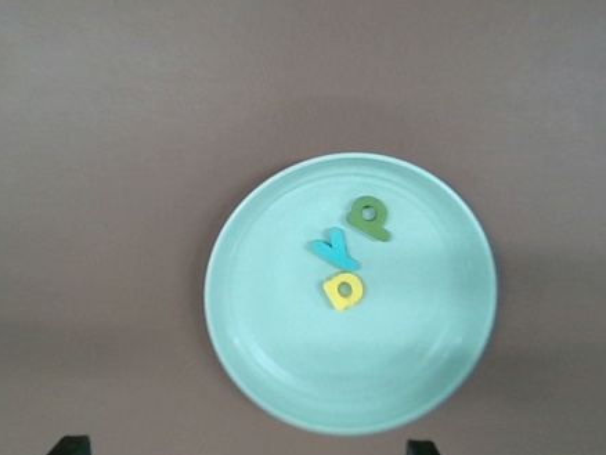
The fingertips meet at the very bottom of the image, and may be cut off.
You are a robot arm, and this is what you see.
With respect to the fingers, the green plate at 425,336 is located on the right.
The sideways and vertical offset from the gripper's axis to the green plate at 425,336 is 4.5 inches right and 1.0 inches down.
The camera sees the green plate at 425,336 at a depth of 15.4 inches.
